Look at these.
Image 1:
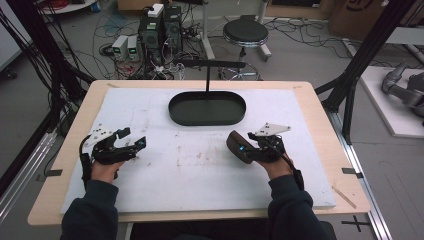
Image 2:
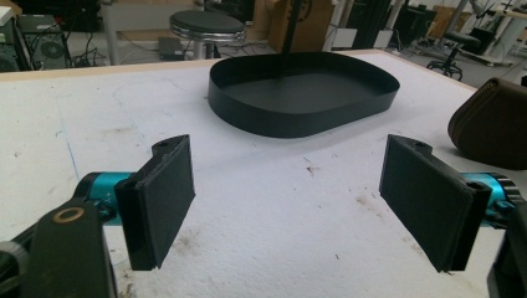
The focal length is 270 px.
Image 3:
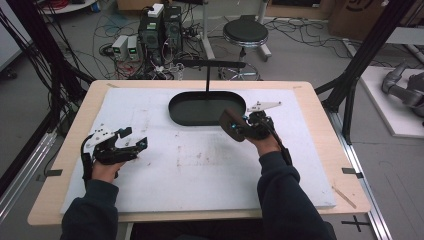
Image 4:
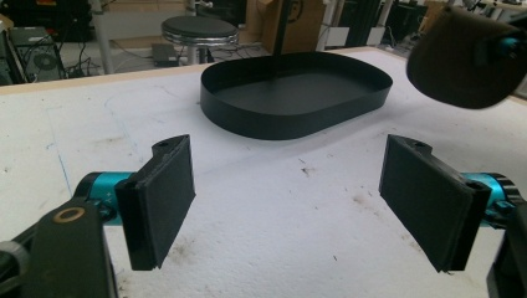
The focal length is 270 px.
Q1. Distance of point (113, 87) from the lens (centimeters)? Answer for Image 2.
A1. 30.8

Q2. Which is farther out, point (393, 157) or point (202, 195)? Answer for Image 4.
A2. point (202, 195)

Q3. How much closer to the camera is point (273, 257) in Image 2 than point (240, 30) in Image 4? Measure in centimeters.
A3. 251.5

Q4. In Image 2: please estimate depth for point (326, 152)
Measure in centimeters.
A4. 27.4

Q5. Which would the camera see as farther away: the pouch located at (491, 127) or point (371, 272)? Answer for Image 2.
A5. pouch located at (491, 127)

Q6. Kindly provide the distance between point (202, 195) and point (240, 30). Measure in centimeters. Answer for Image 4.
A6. 277.1

